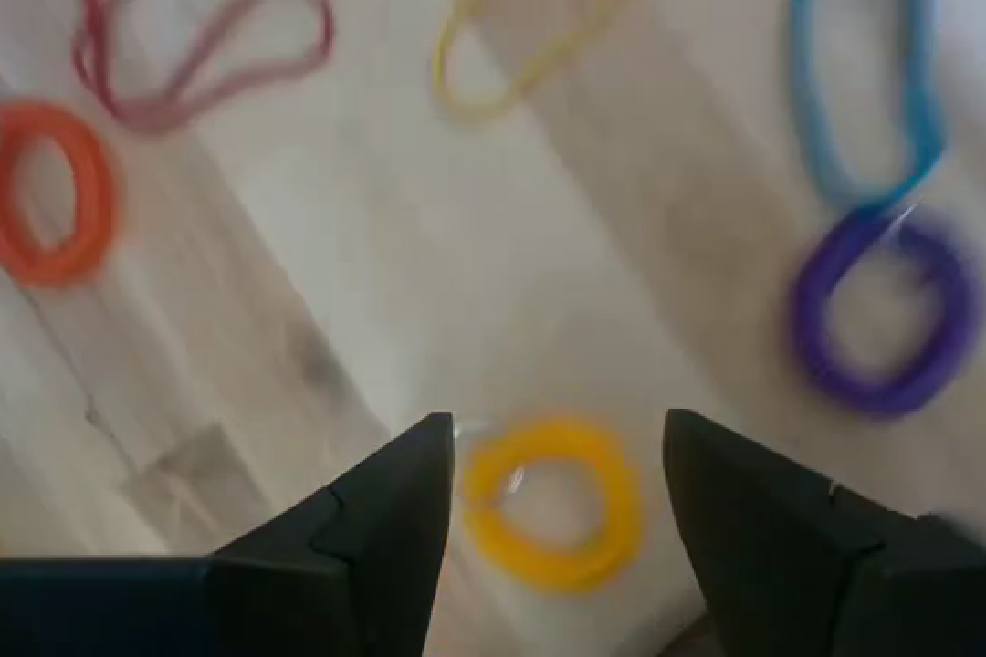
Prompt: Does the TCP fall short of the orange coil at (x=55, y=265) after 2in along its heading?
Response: yes

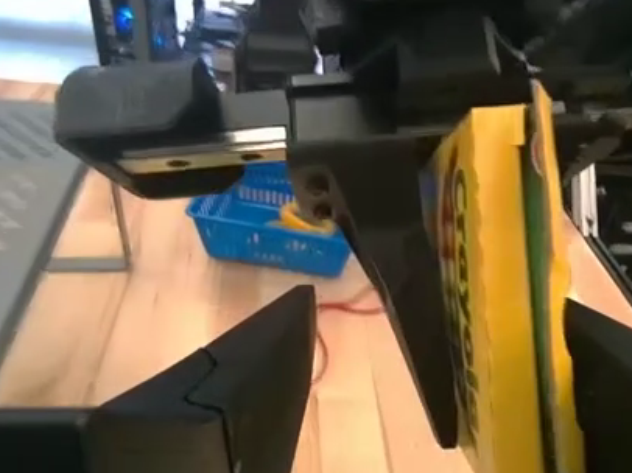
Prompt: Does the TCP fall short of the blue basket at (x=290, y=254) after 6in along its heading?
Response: yes

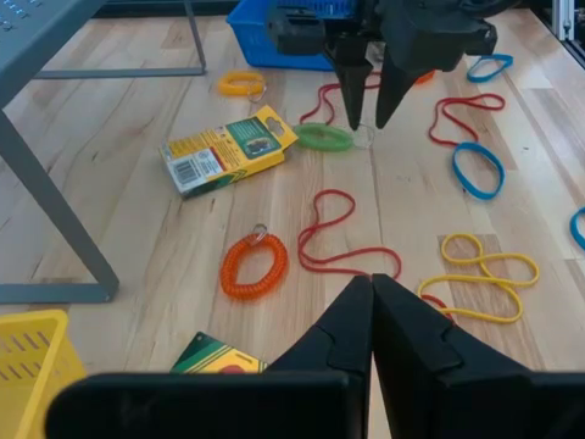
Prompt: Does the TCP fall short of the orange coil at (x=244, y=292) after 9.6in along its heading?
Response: no

